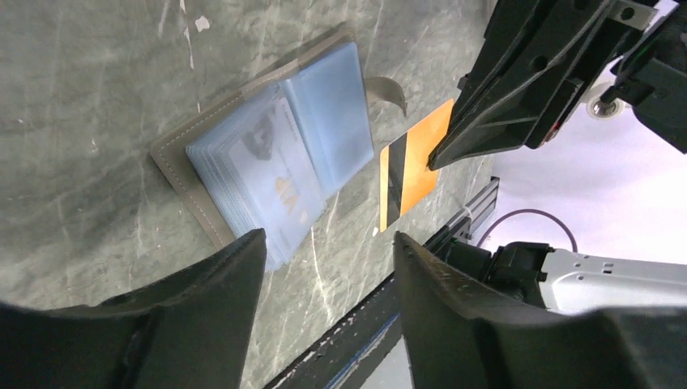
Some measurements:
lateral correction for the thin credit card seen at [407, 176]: right
